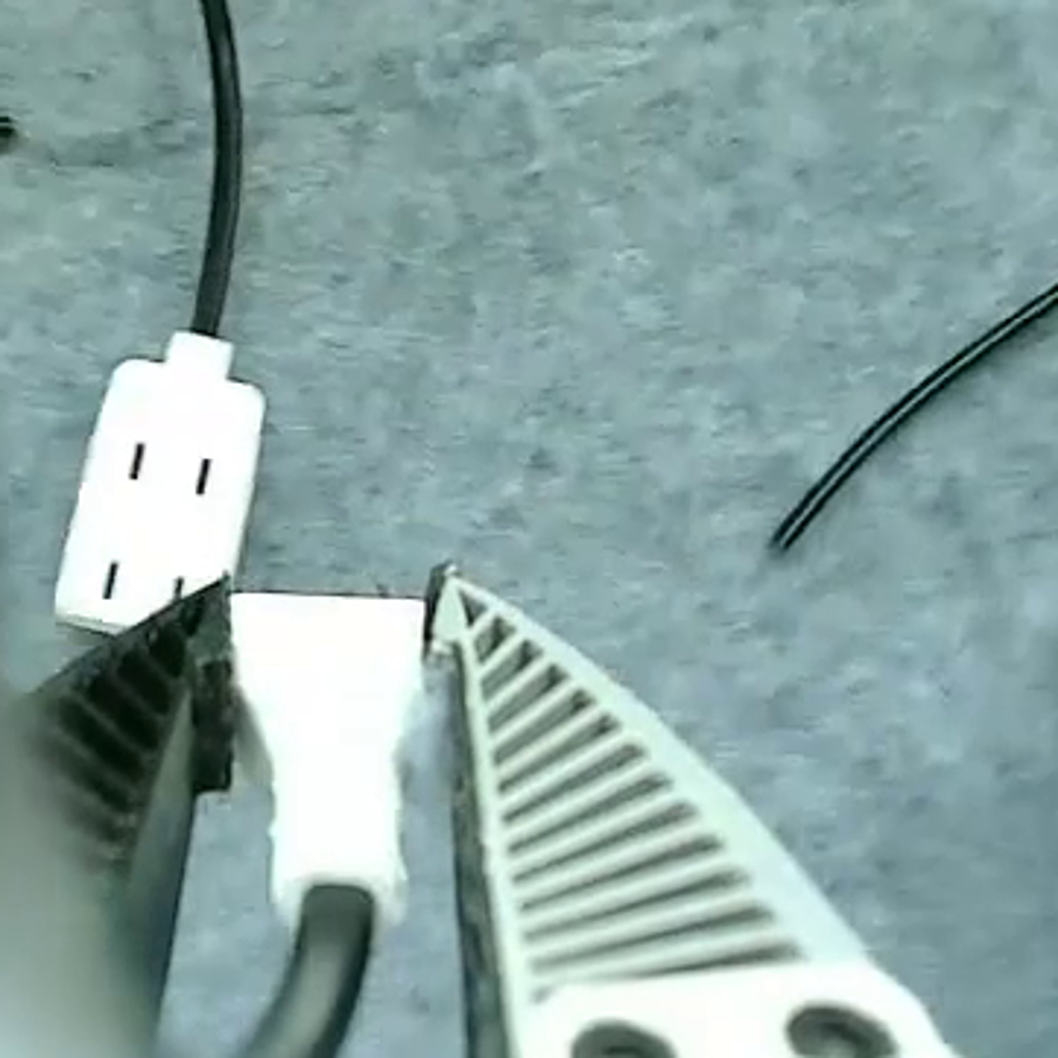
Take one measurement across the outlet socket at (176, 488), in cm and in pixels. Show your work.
Real size ≈ 3.0 cm
Endpoints: (83, 469), (249, 503)
Size in the image = sqrt((249 - 83)^2 + (503 - 469)^2) = 169 px
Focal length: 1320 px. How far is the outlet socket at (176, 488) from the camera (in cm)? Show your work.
Depth = focal length * real size / size in the image = 1320 * 3.0 / 169 = 23.4 cm
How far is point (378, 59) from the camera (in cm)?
25.8
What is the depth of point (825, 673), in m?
0.258
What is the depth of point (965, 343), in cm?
26.1
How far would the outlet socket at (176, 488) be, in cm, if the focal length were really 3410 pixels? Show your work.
Depth = focal length * real size / size in the image = 3410 * 3.0 / 169 = 60.5 cm
